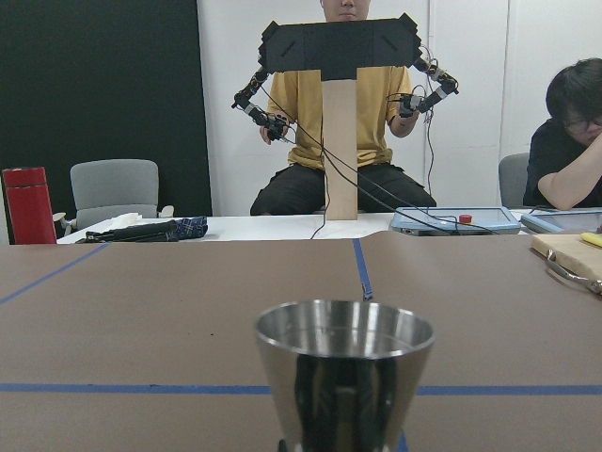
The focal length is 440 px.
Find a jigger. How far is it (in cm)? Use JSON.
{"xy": [343, 362], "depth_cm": 17.9}
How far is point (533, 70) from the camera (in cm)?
232.7
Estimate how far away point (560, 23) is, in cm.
226.3
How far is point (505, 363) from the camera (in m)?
0.33
